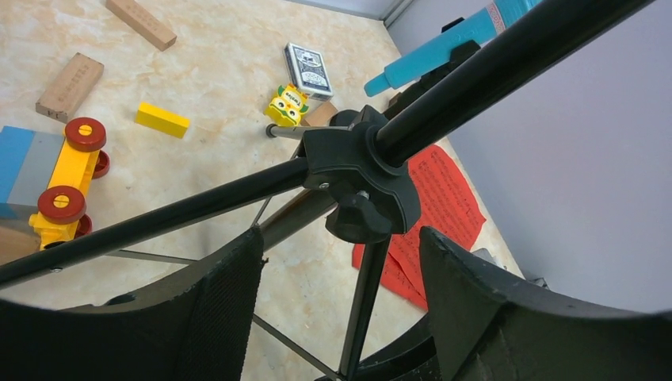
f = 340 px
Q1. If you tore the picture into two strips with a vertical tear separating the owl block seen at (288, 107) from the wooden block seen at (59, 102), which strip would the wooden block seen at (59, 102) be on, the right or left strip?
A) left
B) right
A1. A)

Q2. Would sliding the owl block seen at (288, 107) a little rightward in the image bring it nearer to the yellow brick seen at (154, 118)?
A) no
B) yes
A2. A)

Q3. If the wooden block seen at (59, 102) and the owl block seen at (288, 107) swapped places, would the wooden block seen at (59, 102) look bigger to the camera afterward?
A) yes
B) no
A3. B)

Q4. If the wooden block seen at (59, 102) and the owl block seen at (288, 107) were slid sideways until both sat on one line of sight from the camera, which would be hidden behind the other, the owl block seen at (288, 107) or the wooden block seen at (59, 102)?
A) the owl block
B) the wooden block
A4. A)

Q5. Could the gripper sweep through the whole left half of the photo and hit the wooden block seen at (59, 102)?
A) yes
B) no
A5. A)

